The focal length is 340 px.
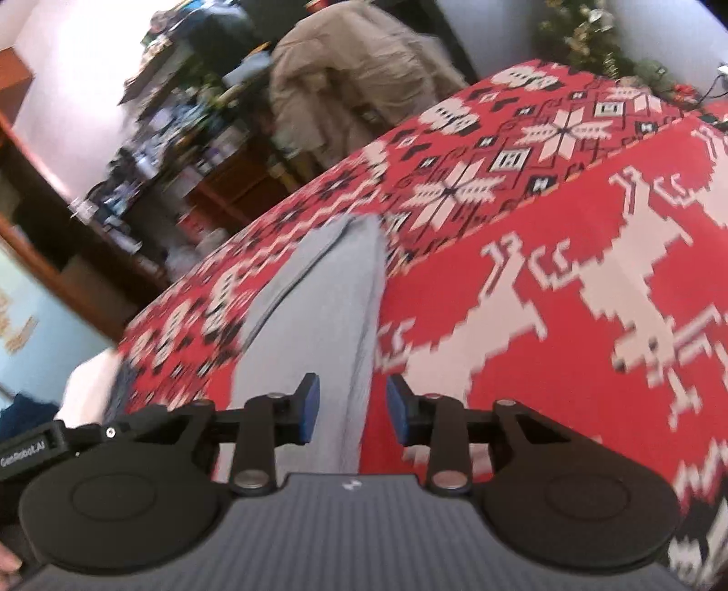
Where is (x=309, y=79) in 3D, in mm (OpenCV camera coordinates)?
(-122, -644, 838)

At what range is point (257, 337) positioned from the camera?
24.5 cm

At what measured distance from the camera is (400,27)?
706mm

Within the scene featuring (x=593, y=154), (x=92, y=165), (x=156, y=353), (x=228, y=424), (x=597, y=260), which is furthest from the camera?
(x=92, y=165)

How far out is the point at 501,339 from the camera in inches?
6.65

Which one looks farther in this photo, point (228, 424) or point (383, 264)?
point (383, 264)

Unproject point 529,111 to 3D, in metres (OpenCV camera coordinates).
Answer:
(0.190, -0.200, 0.282)

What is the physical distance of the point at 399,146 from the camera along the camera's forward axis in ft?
1.31

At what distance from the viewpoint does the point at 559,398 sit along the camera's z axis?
0.13 meters

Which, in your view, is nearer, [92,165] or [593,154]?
[593,154]

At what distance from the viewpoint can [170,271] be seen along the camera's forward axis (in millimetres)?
1997

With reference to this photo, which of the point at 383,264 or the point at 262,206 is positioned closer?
the point at 383,264

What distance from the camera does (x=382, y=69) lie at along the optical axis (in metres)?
0.72

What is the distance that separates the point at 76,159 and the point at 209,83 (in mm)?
1378

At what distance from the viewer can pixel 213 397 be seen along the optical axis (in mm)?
295

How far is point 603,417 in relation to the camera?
0.11 metres

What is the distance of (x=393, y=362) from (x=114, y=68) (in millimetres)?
2420

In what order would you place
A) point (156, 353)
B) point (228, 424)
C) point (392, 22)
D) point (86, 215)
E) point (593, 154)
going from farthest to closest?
point (86, 215) → point (392, 22) → point (156, 353) → point (593, 154) → point (228, 424)

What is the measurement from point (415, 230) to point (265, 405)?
0.22 metres

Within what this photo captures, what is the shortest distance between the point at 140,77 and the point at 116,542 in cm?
225.1

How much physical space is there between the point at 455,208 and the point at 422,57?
2.597ft

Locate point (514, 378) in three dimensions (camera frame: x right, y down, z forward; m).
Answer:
(0.081, 0.040, 0.151)
